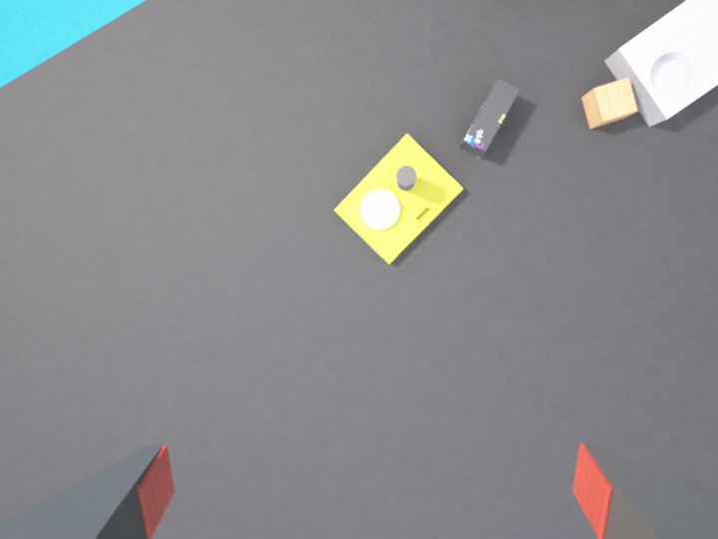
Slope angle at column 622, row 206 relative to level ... 0°
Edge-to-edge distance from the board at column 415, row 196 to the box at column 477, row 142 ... 29 millimeters
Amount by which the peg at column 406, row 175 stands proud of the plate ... 56 millimeters
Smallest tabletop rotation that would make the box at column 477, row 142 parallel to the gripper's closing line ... 61°
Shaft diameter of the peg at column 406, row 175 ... 19 millimeters
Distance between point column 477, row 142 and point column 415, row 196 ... 80 millimeters
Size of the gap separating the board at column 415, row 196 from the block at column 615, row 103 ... 143 millimeters
